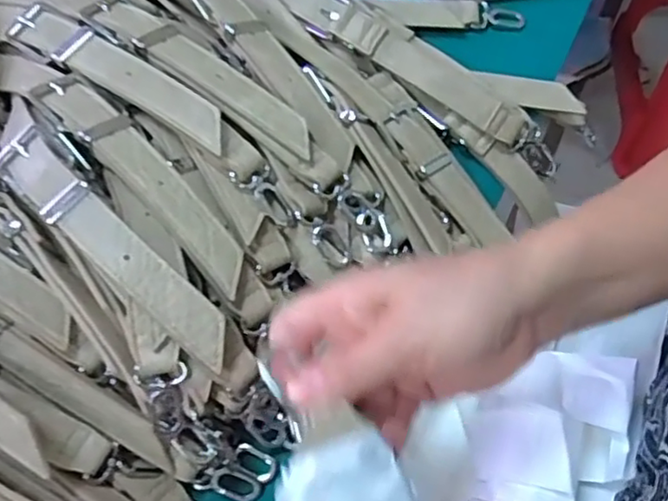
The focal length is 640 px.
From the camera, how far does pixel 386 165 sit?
0.42 metres

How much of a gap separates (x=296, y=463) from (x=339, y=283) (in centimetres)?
7.7

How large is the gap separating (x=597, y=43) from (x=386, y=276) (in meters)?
1.13

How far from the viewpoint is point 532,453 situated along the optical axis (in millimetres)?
355

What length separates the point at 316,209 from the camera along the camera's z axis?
39.4 cm

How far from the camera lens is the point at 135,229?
1.222 ft

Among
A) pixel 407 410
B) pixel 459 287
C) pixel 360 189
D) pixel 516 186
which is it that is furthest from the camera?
pixel 516 186

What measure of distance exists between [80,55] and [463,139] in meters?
0.24

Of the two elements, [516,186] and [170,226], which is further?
[516,186]

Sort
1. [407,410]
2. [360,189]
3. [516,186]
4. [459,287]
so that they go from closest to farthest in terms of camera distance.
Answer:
[459,287], [407,410], [360,189], [516,186]

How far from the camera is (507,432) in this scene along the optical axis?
0.37m

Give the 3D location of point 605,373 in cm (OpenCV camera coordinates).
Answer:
(17.2, 7.8, 38.0)

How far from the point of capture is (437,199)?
1.405 feet

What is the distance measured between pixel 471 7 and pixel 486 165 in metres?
0.15

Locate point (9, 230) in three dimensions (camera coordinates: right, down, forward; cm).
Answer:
(-17.4, -0.9, 39.9)

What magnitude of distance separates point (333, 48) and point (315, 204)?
0.14 metres

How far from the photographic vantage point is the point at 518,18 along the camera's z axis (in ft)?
1.70

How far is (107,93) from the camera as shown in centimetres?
41.0

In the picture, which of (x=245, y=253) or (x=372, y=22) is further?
(x=372, y=22)

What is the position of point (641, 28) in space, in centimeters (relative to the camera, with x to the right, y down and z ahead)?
(76.7, -55.6, 153.1)

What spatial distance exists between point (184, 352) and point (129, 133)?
5.01 inches

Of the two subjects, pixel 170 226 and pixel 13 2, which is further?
pixel 13 2

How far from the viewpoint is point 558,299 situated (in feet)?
0.87
